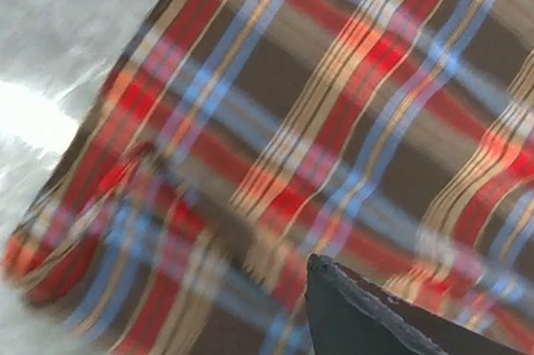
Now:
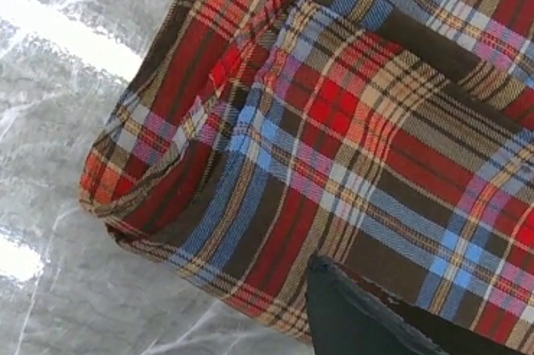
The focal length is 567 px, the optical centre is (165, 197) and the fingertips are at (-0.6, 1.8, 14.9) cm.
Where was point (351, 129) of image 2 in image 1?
[204, 228]
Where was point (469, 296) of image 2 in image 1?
[299, 353]
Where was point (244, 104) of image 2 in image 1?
[121, 208]
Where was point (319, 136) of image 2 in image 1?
[180, 232]
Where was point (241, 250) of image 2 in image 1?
[122, 313]
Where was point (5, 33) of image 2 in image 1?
out of view
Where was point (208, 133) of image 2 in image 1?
[97, 226]
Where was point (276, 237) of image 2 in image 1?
[149, 304]
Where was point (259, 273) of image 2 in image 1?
[137, 330]
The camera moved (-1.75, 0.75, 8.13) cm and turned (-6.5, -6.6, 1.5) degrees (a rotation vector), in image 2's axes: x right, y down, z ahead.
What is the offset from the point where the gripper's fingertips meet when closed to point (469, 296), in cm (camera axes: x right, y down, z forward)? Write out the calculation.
Same point in image 1: (299, 353)
Lens distortion: small
Corrected for the turn = (299, 353) rotated by (6.5, 6.6, -1.5) degrees = (369, 285)
Shift in x = 369 - 469 = -100 px
Pixels from centre = 369 - 165 = 204 px
Depth = (focal length * move right - pixels from centre * move ahead) / shift = (567 * (-1.75) - 204 * 8.13) / (-100) = (-992.25 - 1658.52) / (-100) = -2650.77 / (-100) = 26.5 cm
Right of the camera ~ 14.4 cm
Down from the camera ~ 4.7 cm
Offset = (right, down, depth) - fingertips = (14.4, 4.7, 26.5) - (-0.6, 1.8, 14.9) = (15.0, 2.9, 11.6) cm
If I closed now, would that point be between the fingertips? no
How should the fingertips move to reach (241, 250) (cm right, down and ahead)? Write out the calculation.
Same point in image 1: (122, 313)
Lens distortion: small
Corrected for the turn = (122, 313) rotated by (6.5, 6.6, -1.5) degrees = (190, 247)
Shift in x = 190 - 241 = -51 px
Pixels from centre = 190 - 165 = 25 px
Depth = (focal length * move right - pixels from centre * move ahead) / shift = (567 * (-1.75) - 25 * 8.13) / (-51) = (-992.25 - 203.25) / (-51) = -1195.5 / (-51) = 23.4 cm
Right of the camera = (x - centre x) * depth / focal length = (241 - 165) * 23.4 / 567 = 3.1 cm
Down from the camera = (y - centre y) * depth / focal length = (250 - 197) * 23.4 / 567 = 2.2 cm
Offset = (right, down, depth) - fingertips = (3.1, 2.2, 23.4) - (-0.6, 1.8, 14.9) = (3.7, 0.4, 8.5) cm
If I closed now, would that point be between the fingertips? no
